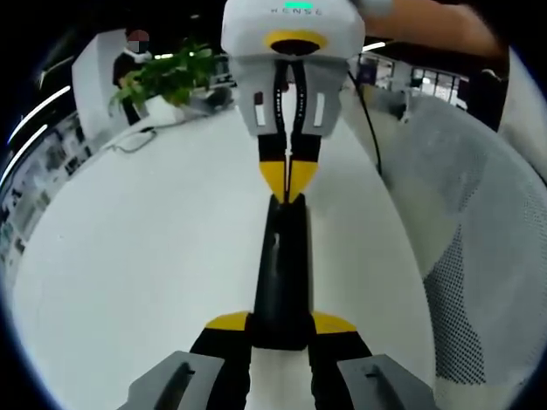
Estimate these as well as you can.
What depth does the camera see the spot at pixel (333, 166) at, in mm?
263 mm
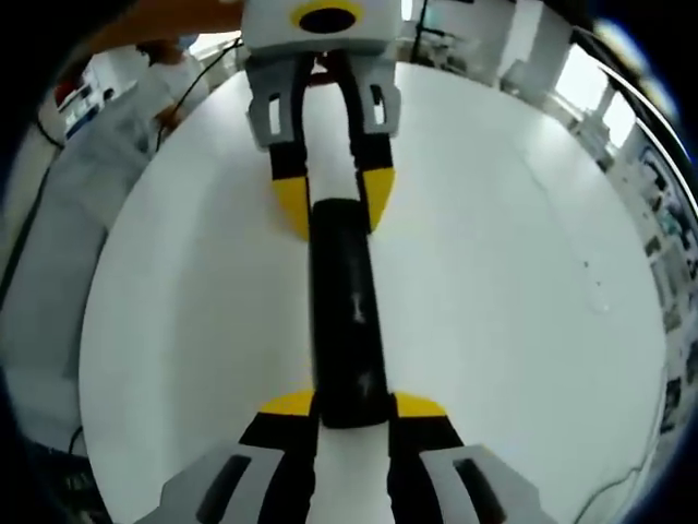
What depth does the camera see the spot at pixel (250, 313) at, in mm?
140 mm
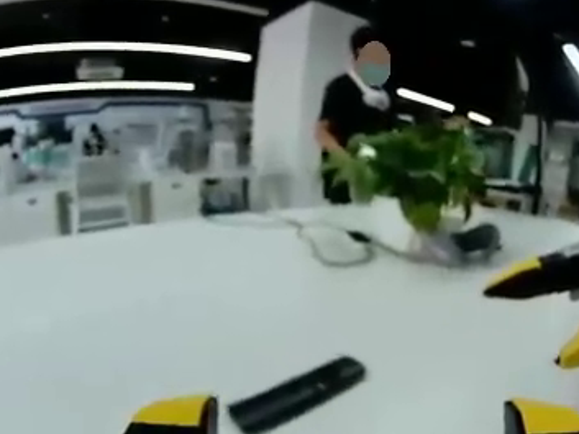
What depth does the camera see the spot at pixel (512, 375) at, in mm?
297 mm
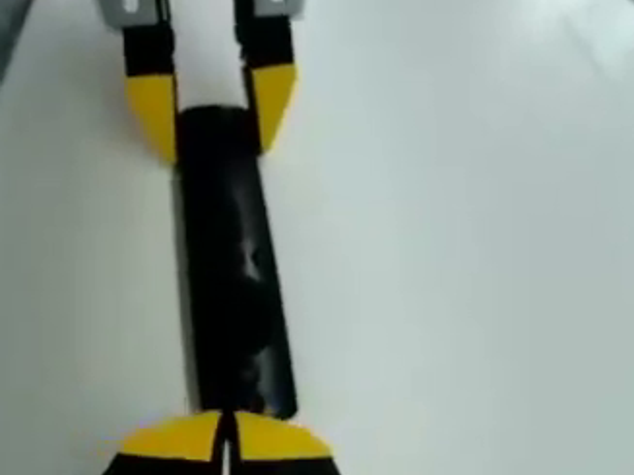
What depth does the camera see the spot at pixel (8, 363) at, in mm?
132 mm
